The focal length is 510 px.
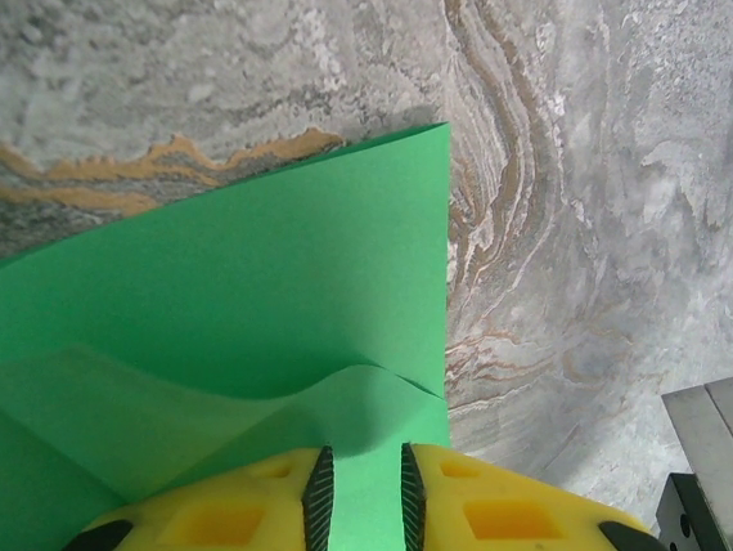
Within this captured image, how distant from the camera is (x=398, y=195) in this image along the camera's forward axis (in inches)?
3.20

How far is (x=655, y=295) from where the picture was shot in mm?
200

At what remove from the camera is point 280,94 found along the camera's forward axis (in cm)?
6.3

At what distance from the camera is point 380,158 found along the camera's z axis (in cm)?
7.6

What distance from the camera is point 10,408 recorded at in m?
0.053

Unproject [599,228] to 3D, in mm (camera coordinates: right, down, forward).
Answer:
(65, -13, 142)

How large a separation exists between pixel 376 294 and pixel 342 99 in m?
0.032

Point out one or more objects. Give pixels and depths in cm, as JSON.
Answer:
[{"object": "paper", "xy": [260, 294], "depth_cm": 7.0}]

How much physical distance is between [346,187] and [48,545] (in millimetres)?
60

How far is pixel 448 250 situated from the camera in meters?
0.097

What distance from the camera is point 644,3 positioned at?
0.384ft

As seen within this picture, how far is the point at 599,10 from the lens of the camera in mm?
106

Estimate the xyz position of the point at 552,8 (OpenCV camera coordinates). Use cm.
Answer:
(3.5, -5.0, 9.5)

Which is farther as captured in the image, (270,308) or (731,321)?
(731,321)

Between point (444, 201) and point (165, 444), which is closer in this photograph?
point (165, 444)

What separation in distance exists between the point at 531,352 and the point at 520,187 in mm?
52

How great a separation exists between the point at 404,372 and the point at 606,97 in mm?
81
